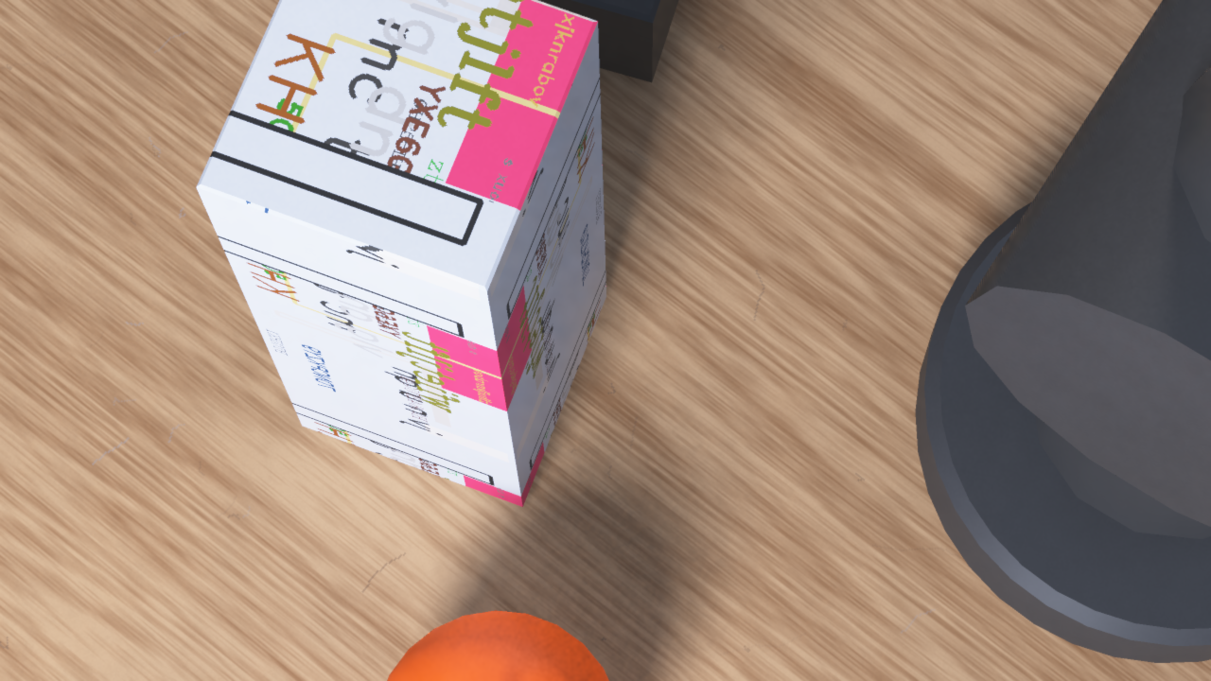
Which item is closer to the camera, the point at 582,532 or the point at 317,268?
the point at 317,268

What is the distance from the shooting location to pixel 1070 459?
769 millimetres

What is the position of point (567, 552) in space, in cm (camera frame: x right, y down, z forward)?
(-1.1, 6.2, 81.7)

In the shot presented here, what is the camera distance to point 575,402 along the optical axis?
0.83m

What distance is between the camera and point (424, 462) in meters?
0.81

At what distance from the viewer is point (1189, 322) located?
58.7 cm

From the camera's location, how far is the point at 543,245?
2.223 ft

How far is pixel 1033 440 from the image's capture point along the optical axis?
78.9 centimetres

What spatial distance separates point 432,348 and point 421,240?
67mm

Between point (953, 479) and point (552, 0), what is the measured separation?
0.599ft

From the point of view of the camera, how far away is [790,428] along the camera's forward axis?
82.7cm

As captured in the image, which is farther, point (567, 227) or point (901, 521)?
point (901, 521)

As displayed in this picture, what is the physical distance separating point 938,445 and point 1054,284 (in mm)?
189

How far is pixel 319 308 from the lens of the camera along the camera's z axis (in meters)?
0.69

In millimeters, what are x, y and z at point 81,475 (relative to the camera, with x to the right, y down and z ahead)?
(-155, 40, 825)

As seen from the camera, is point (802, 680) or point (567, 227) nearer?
point (567, 227)

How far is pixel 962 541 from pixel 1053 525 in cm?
3.0
